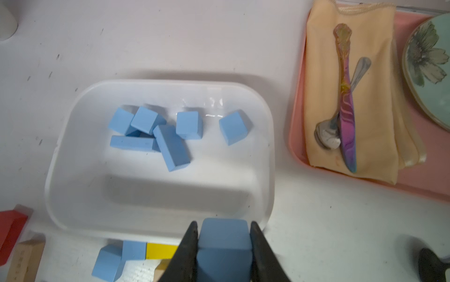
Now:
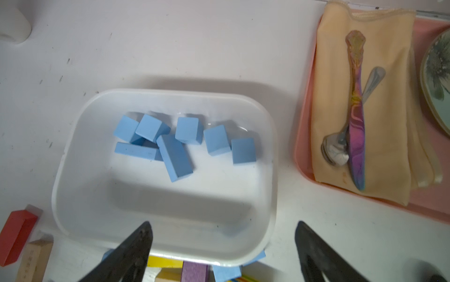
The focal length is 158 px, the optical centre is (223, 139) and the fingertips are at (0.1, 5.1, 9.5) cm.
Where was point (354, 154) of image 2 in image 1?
[345, 137]
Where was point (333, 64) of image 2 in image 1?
[323, 54]
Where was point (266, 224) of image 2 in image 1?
[265, 209]
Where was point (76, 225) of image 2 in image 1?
[70, 217]
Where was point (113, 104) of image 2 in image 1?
[107, 97]
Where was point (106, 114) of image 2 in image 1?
[100, 107]
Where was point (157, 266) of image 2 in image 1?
[157, 258]
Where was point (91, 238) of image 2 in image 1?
[86, 228]
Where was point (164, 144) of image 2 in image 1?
[161, 134]
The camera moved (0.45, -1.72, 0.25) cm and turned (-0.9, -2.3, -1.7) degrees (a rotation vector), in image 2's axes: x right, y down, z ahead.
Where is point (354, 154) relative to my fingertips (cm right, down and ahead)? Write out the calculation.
In image 1: (345, 137)
Lens distortion: small, but non-square pixels can throw off triangulation
Depth by eye ~ 20.7 cm
Right of the camera ~ 17.2 cm
Down from the camera ~ 1.7 cm
From the fingertips = (right, down, depth) - fingertips = (17.2, 1.7, 20.7) - (0.1, 5.1, 9.5) = (17.1, -3.4, 11.2) cm
Is that point where the fingertips would close? no
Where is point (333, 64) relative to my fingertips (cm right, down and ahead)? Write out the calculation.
In image 1: (323, 54)
Lens distortion: small, but non-square pixels can throw off triangulation
Depth by eye ~ 23.6 cm
Right of the camera ~ 16.5 cm
Down from the camera ~ -10.5 cm
From the fingertips = (right, down, depth) - fingertips = (16.5, -10.5, 23.6) - (0.1, 5.1, 9.5) = (16.4, -15.6, 14.1) cm
Is that point where the fingertips would close? no
